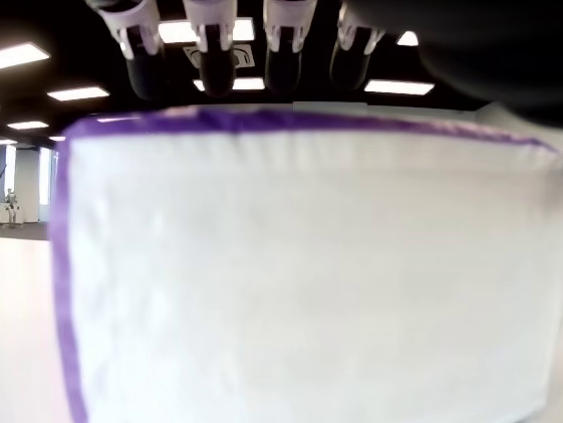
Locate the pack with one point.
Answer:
[306,281]

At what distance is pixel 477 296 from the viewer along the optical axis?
0.067m

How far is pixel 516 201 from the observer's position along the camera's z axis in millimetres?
69

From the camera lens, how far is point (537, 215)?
0.070m

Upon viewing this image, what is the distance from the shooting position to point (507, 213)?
0.068 metres

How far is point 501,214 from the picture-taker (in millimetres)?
68

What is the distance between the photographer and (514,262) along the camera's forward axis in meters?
0.069

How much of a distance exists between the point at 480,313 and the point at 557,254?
0.025m

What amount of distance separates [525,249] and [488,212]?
13 millimetres

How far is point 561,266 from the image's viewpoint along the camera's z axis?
2.89 inches

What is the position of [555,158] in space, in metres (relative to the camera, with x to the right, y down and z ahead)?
(0.058, -0.011, 0.072)

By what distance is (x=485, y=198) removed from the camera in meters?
0.066

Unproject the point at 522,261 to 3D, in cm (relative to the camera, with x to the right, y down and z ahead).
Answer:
(4.7, 1.0, 7.0)

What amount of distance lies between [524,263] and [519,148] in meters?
0.022
